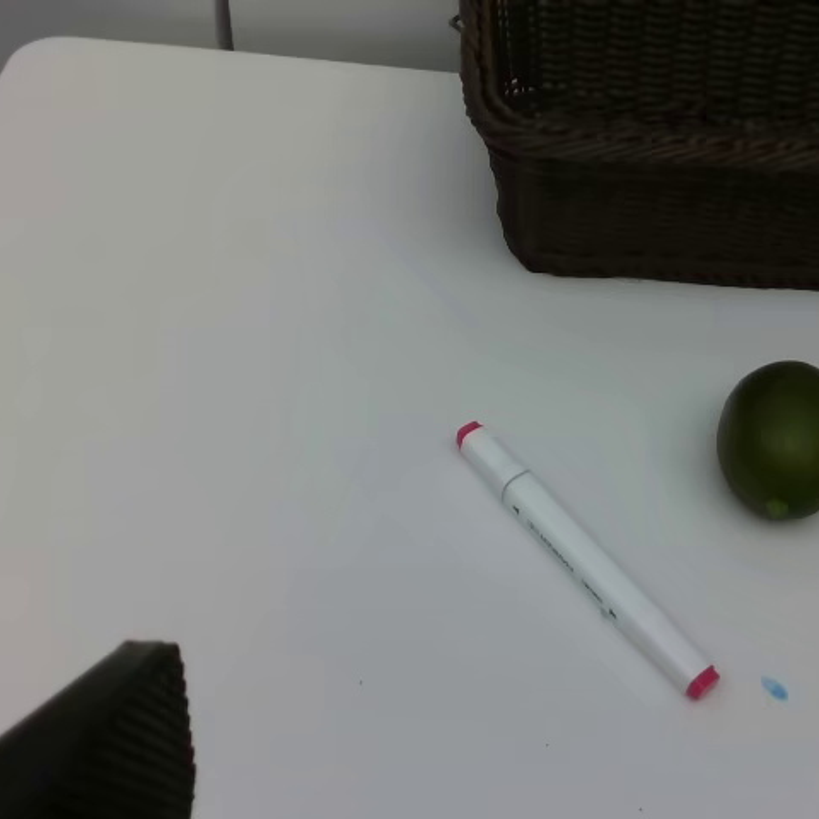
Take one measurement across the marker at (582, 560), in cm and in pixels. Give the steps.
Physical size ≈ 15.9 cm
Endpoints: (459, 429), (707, 692)
Size in the image = √((707 - 459)² + (692 - 429)²) = 361 px
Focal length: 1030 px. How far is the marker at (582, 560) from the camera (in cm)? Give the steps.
Distance from the camera = focal length · physical size / size in the image = 1030 · 15.9 / 361 = 45.4 cm
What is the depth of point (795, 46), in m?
0.638
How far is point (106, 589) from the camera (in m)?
0.421
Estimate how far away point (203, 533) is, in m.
0.443
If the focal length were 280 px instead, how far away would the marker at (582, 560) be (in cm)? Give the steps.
Distance from the camera = focal length · physical size / size in the image = 280 · 15.9 / 361 = 12.3 cm
